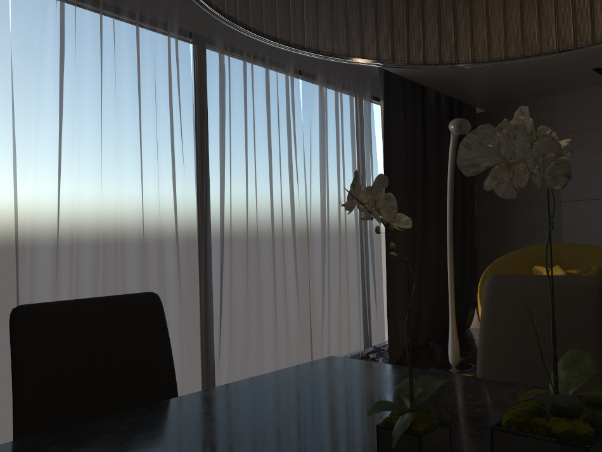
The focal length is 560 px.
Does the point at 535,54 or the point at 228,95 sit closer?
the point at 535,54

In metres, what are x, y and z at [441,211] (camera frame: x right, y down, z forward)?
(1.46, -0.15, 5.66)

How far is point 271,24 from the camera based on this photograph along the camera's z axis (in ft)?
2.81

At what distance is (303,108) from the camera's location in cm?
458

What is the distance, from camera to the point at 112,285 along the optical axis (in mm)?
3240

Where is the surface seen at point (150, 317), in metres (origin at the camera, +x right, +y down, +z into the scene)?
(-0.40, 0.24, 1.54)

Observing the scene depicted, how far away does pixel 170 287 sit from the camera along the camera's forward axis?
353cm

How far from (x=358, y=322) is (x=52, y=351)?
3.84 metres

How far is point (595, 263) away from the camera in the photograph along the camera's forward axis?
4066 millimetres

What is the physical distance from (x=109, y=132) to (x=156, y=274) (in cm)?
87

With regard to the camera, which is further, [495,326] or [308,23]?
[495,326]

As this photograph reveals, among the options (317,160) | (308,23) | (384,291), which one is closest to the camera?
(308,23)

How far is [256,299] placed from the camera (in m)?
4.06

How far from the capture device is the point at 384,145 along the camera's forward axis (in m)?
4.87

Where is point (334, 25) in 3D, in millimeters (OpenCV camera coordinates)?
(53, -310, 858)

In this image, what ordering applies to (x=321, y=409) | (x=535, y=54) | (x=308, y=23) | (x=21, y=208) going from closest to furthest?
(x=308, y=23)
(x=535, y=54)
(x=321, y=409)
(x=21, y=208)

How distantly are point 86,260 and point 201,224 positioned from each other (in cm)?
79

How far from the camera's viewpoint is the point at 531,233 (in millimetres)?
5703

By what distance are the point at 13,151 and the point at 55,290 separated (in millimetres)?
710

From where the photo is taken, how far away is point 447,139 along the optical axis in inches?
222

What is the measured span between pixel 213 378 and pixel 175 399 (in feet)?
8.56

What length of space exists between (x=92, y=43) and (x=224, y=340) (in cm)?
199

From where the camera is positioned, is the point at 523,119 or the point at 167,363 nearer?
the point at 523,119
